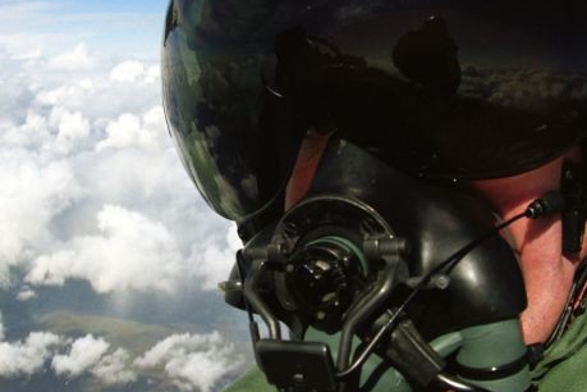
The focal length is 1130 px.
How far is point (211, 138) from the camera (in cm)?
74.7
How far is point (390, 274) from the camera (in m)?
0.599
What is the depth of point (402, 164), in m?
0.651
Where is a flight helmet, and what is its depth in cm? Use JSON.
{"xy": [411, 16], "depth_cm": 64.4}
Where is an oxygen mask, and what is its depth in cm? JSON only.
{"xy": [384, 295], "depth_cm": 59.3}
